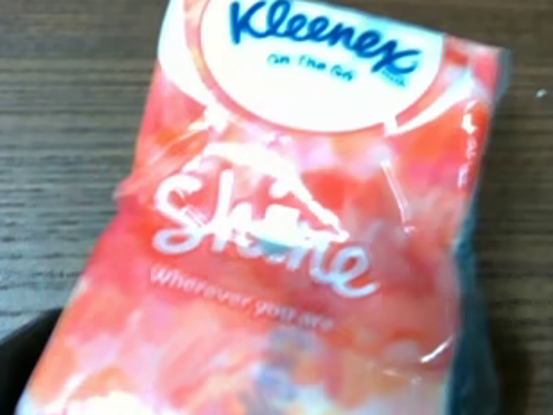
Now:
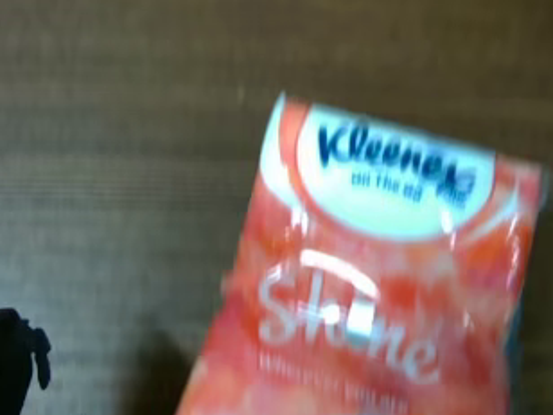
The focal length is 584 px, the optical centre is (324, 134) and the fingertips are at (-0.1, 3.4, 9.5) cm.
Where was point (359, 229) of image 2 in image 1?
[277, 117]
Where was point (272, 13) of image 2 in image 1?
out of view
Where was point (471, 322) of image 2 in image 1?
[413, 223]
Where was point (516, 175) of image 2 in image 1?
[469, 53]
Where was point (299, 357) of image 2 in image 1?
[203, 270]
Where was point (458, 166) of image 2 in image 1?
[399, 42]
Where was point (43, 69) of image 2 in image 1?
out of view
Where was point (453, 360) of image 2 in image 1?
[391, 267]
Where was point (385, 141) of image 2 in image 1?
[310, 15]
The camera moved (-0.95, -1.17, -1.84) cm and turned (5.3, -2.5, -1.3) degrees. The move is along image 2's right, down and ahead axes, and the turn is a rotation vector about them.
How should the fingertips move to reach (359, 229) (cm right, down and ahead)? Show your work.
Same point in image 1: (277, 117)
Lens distortion: small
With the camera's turn undone = (277, 117) rotated by (-5.3, 2.5, 1.3) degrees = (302, 170)
Parallax in y = 170 − 229 = -59 px
Pixels from centre = 170 − 134 = 36 px
Depth = (focal length × move down − pixels from centre × move ahead) / parallax = (584 × (-1.17) − 36 × (-1.84)) / (-59) = (-683.28 − (-66.24)) / (-59) = -617.04 / (-59) = 10.5 cm
Right of the camera = (x − centre x) × depth / focal length = (359 − 324) × 10.5 / 584 = 0.6 cm
Down from the camera = (y − centre y) × depth / focal length = (229 − 134) × 10.5 / 584 = 1.7 cm
From the fingertips = (right, down, depth) − fingertips = (0.6, 1.7, 10.5) − (-0.1, 3.4, 9.5) = (0.7, -1.7, 1.0) cm
Between the fingers? no
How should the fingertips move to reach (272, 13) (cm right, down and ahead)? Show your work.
Same point in image 1: out of view, so can't triangulate
Depth ≈ 16.3 cm
Right of the camera = (x − centre x) × depth / focal length = (272 − 324) × 16.3 / 584 = -1.5 cm
Down from the camera = (y − centre y) × depth / focal length = (13 − 134) × 16.3 / 584 = -3.4 cm
From the fingertips = (right, down, depth) − fingertips = (-1.5, -3.4, 16.3) − (-0.1, 3.4, 9.5) = (-1.4, -6.8, 6.8) cm
Between the fingers? no
